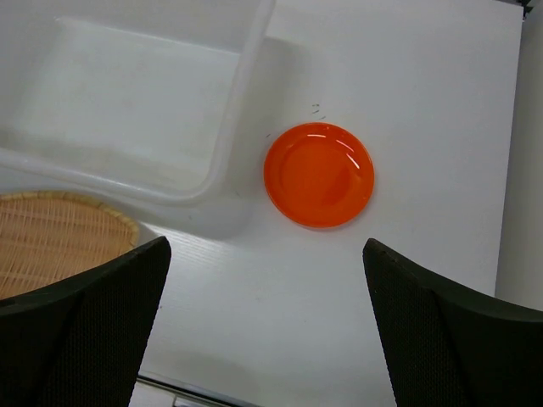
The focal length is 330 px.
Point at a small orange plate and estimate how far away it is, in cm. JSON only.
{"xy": [319, 175], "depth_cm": 46.4}
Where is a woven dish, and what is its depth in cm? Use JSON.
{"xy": [57, 235], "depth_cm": 43.5}
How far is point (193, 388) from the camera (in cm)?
40.3
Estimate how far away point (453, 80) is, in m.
0.518
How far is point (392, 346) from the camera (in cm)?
10.9
